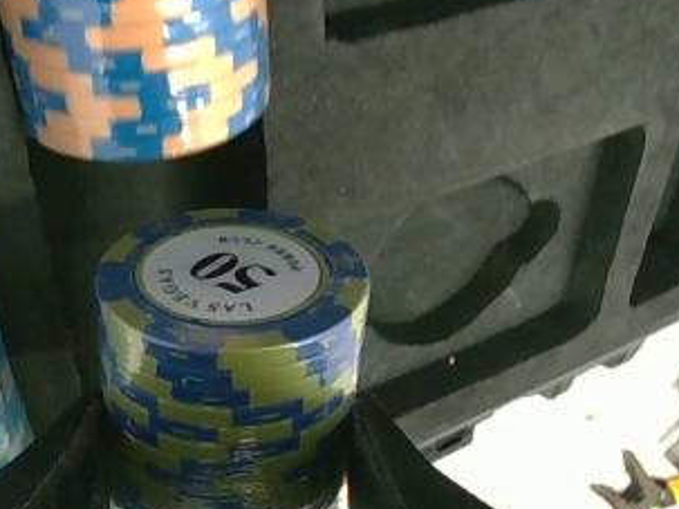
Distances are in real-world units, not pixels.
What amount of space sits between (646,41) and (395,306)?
8.8 cm

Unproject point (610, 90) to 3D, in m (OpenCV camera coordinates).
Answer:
(0.059, -0.036, 0.200)

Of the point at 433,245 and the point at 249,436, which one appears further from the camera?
the point at 433,245

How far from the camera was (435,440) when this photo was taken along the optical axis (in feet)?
0.802

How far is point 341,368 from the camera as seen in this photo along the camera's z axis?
124 millimetres

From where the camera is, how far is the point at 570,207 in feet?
0.781

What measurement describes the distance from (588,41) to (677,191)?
4.32 inches

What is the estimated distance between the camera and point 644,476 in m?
0.475

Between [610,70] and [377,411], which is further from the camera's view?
[610,70]

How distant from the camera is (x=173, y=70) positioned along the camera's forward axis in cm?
11.9

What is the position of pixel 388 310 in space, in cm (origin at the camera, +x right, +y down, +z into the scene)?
(1.3, 1.5, 23.5)

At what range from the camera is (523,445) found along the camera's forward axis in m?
0.398

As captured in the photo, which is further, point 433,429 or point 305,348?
point 433,429

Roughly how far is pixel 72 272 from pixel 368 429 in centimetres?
6.9

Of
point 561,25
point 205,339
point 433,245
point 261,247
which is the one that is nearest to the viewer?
point 205,339

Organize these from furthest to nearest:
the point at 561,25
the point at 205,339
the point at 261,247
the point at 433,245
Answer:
the point at 433,245 → the point at 561,25 → the point at 261,247 → the point at 205,339

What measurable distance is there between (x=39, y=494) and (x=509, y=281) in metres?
0.170

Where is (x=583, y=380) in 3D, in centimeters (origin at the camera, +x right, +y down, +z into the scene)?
(10.7, 5.6, 39.4)

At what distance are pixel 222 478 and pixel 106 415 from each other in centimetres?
2.2

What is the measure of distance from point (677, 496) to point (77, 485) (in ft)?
1.575

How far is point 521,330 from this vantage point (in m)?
0.254

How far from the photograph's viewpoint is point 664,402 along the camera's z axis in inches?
17.95

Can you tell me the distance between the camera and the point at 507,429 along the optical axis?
0.381 m
